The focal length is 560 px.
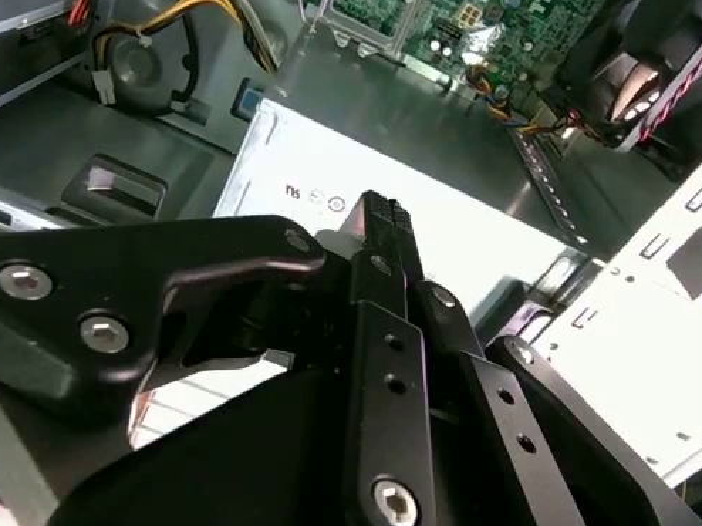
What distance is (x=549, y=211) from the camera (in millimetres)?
243

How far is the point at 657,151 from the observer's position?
198 millimetres

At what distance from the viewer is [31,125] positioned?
28.1 centimetres

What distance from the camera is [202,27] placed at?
32.3 centimetres

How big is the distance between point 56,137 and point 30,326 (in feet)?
0.835

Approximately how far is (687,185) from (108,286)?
0.184 meters

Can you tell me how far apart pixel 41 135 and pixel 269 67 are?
0.123 metres

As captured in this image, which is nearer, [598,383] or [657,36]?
[657,36]

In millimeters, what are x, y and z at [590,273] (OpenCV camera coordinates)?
(91, 4, 214)

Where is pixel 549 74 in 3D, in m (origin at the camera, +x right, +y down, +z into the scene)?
(0.112, -0.106, 0.318)

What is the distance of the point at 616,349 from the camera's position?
0.454m

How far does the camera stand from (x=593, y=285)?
211 mm

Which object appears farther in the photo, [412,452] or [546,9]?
[546,9]

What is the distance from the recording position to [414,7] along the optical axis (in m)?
0.288

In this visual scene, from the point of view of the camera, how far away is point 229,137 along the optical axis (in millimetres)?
358

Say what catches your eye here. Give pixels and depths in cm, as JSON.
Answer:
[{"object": "pale grey slotted holder", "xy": [644, 324], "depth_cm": 43.9}]

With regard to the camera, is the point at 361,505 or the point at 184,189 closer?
the point at 361,505
